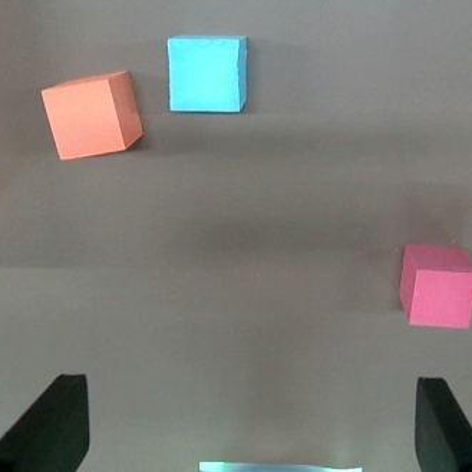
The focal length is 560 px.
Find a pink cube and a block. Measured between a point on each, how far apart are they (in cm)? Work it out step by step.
Pink cube: pixel (439, 274), depth ≈ 51.4 cm
Block: pixel (92, 112), depth ≈ 47.0 cm
Offset across the image ≈ 33.8 cm
Depth offset = 51.4 − 47.0 = 4.4 cm
Straight-line distance = √(offset across the image² + depth offset²) = √(33.8² + 4.4²) = 34.1 cm
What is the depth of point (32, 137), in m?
0.541
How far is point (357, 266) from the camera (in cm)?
57.8
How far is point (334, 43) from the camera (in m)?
0.510
